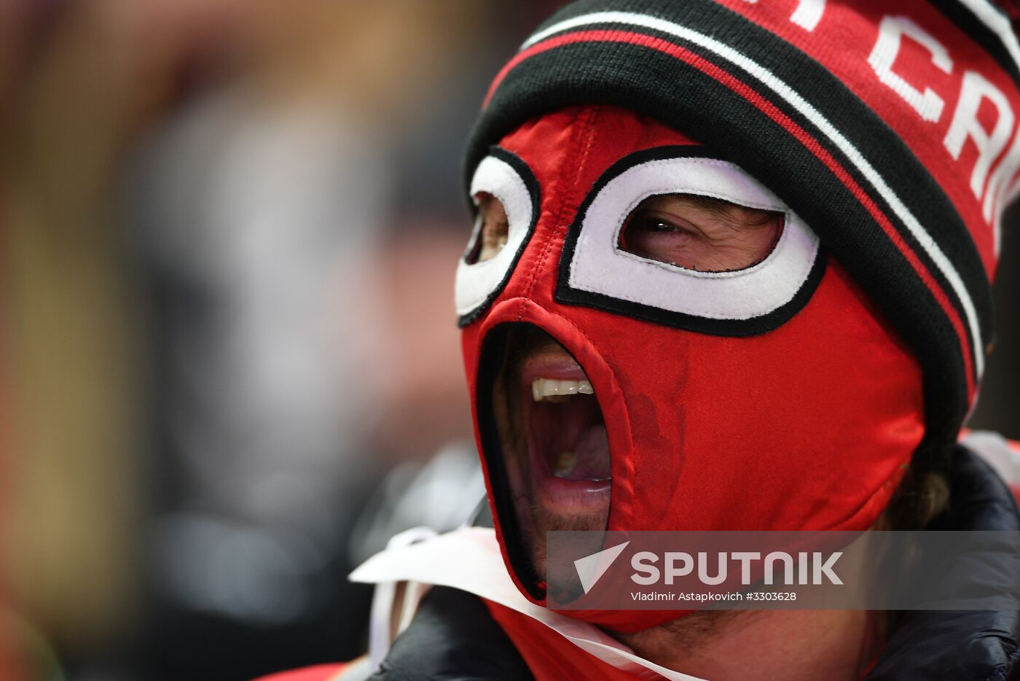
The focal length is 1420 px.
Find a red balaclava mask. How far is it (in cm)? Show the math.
Location: (680, 347)
Edge pixels: (476, 168), (876, 519)
Size in the image = sqrt((876 - 476)^2 + (519 - 168)^2) = 532 px
Real size: about 23.4 cm
Distance = focal length * real size / size in the image = 1420 * 23.4 / 532 = 62.5 cm
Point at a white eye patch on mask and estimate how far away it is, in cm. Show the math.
Location: (675, 282)
Edge pixels: (570, 229), (819, 278)
Size in the image = sqrt((819 - 570)^2 + (278 - 229)^2) = 254 px
Real size: about 11.1 cm
Distance = focal length * real size / size in the image = 1420 * 11.1 / 254 = 62.1 cm
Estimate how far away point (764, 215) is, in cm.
63.5
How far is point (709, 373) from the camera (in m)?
0.619
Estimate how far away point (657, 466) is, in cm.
61.7
